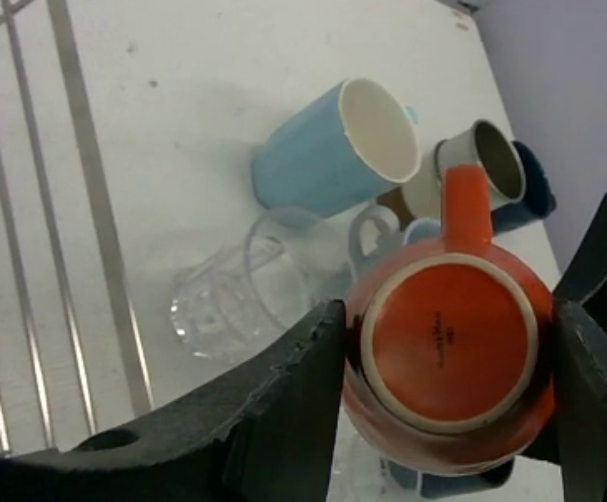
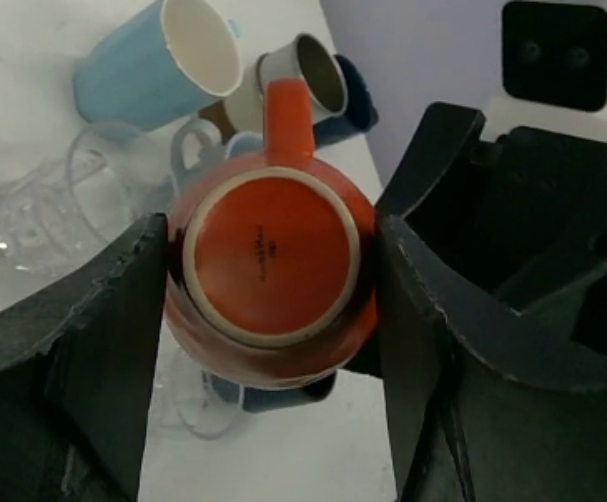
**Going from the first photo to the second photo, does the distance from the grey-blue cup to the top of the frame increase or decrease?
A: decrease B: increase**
A

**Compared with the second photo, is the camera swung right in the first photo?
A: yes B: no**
B

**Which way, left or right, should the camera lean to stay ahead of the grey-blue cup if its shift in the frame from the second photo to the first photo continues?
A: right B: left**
A

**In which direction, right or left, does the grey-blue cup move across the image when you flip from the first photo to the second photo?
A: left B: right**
A

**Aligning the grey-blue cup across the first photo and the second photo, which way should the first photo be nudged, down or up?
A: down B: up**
B

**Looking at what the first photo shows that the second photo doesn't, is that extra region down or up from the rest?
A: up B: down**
A

